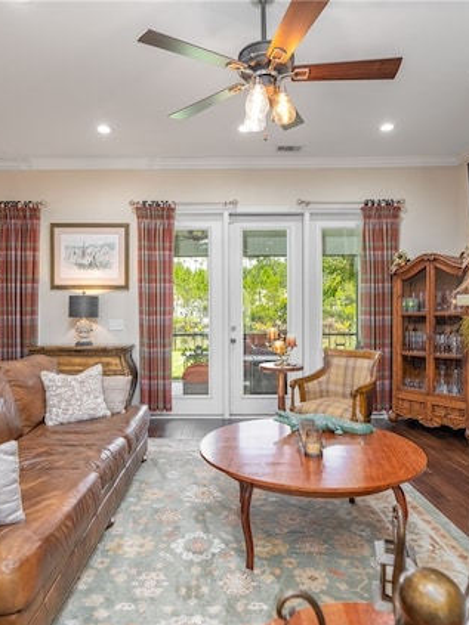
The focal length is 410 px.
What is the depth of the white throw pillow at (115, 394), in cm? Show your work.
Opposite edges: (116, 375), (116, 413)
Real span ≈ 29.5 cm
Span in pixels = 413 − 375 = 38 px
Depth = focal length × real span ÷ span in pixels = 410 × 29.5 ÷ 38 = 318.3 cm
